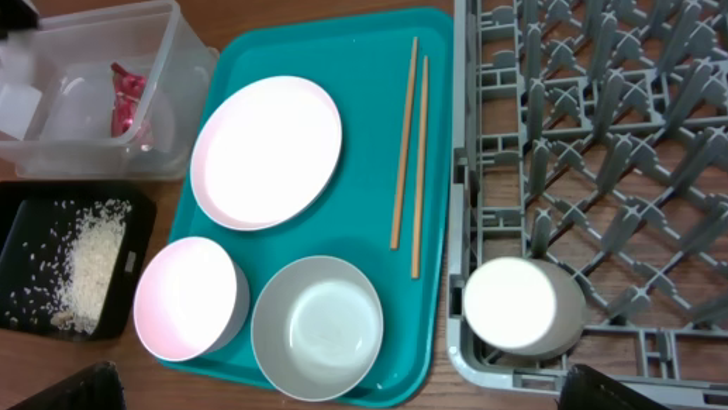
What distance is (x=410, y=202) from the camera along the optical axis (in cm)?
44.2

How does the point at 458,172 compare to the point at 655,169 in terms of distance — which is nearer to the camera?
the point at 458,172

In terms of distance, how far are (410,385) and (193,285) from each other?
0.814 feet

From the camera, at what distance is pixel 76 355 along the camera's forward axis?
501 mm

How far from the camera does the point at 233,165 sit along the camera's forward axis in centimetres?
51.9

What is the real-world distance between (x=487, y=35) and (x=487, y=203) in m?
0.18

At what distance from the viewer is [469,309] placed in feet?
0.95

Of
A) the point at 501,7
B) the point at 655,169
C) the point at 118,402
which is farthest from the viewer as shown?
the point at 501,7

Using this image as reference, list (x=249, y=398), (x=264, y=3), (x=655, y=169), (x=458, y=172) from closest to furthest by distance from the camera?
(x=458, y=172) < (x=655, y=169) < (x=249, y=398) < (x=264, y=3)

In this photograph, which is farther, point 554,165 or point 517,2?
point 517,2

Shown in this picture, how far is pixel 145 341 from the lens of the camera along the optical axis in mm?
418

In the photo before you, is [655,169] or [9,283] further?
[9,283]

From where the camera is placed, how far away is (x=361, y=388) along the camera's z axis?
392 millimetres

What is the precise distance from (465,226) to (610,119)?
0.16 m

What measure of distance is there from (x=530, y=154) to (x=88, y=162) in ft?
1.62

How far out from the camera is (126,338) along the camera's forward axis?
489 millimetres

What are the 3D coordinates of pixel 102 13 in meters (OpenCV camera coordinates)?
(-0.321, -0.234, 0.546)

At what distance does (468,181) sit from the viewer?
1.143ft

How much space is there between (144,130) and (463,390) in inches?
15.60

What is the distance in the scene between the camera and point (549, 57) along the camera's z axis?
44.9cm

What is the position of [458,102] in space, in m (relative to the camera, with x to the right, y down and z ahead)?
(0.071, -0.078, 0.355)

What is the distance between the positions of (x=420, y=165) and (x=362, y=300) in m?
0.14

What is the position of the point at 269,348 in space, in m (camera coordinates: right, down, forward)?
(-0.084, 0.128, 0.399)
